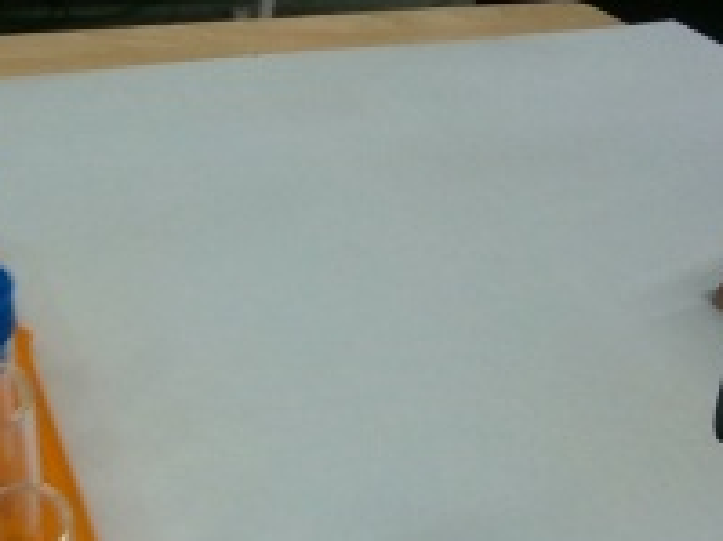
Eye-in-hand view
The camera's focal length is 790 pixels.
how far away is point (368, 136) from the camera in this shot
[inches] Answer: approx. 17.5 in
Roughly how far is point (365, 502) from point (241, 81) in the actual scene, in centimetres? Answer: approx. 29.0 cm
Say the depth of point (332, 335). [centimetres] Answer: approx. 31.2 cm
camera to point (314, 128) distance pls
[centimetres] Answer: approx. 43.6 cm
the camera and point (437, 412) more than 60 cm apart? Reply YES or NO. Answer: NO
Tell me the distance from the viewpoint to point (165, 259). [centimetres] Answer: approx. 32.5 cm
